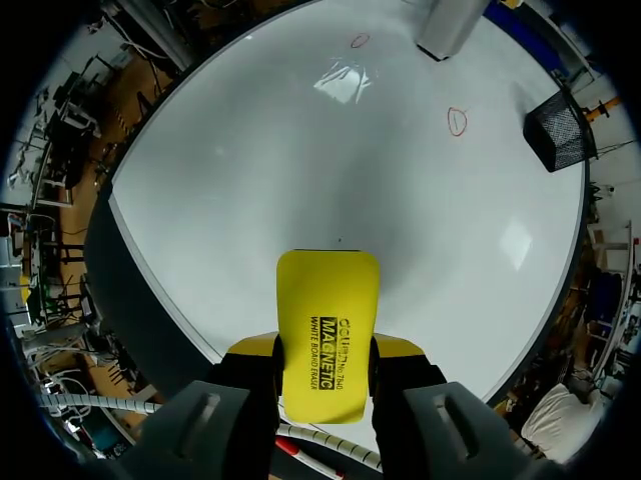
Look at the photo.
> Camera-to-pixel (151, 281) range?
Maybe 0.172m.
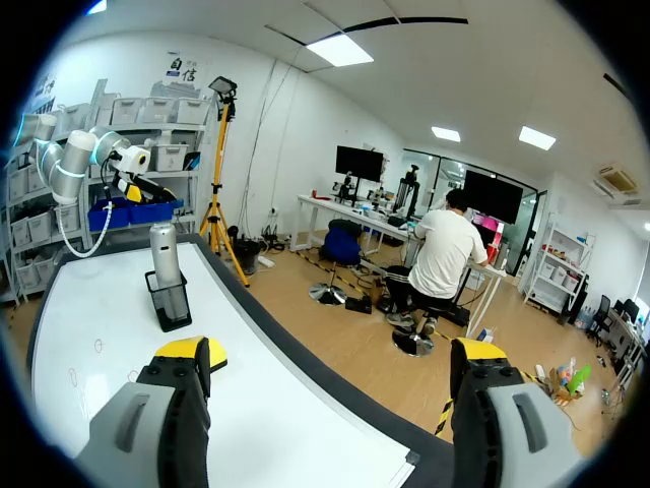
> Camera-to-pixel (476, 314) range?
Maybe 1.870m.
